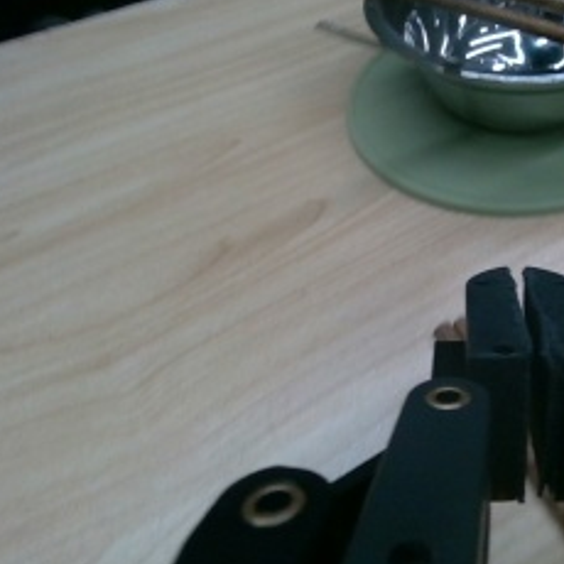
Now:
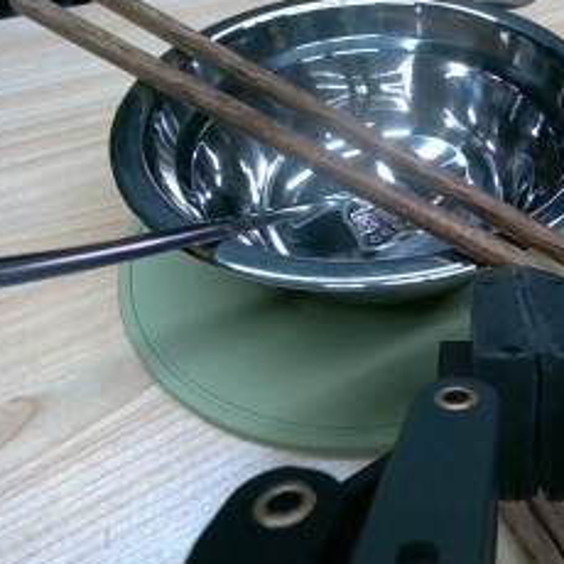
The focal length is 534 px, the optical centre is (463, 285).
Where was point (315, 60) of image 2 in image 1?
out of view
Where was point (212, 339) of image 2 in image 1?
[424, 161]
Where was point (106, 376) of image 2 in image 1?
[360, 187]
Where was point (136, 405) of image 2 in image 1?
[384, 200]
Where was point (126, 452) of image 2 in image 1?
[387, 223]
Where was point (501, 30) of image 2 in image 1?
out of view
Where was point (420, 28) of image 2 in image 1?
out of view
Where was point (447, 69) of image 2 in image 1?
out of view
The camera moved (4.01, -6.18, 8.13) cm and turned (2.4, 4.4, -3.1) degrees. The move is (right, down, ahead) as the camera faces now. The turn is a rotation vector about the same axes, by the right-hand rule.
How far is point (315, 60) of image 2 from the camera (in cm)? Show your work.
In image 1: out of view, so can't triangulate
Estimated depth ≈ 18.7 cm
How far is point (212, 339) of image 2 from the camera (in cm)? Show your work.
In image 1: (424, 161)
Lens distortion: small
Without the rotation = (424, 161) rotated by (-2.4, -4.4, 3.1) degrees = (389, 180)
Shift in x = 389 − 212 = 177 px
Pixels from centre = 389 − 463 = -74 px
Depth = (focal length × move right − pixels from centre × move ahead) / shift = (534 × 4.01 − (-74) × 8.13) / 177 = (2141.34 − (-601.62)) / 177 = 2742.96 / 177 = 15.5 cm
